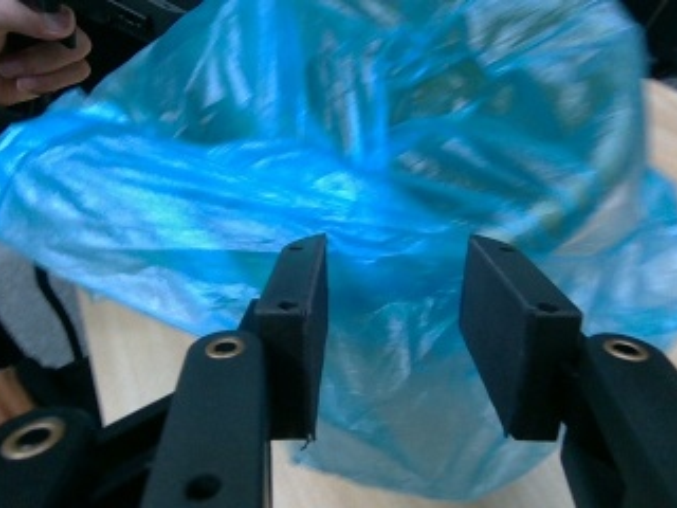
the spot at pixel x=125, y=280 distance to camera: 15.1 centimetres
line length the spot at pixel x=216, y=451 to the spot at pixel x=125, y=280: 11.6 centimetres
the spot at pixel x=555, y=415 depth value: 7.4 centimetres
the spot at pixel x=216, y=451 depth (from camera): 5.0 centimetres
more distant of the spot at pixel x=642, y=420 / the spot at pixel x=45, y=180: the spot at pixel x=45, y=180
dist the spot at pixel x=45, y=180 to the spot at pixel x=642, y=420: 17.0 centimetres
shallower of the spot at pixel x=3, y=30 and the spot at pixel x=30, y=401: the spot at pixel x=3, y=30
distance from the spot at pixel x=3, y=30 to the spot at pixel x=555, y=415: 30.2 centimetres
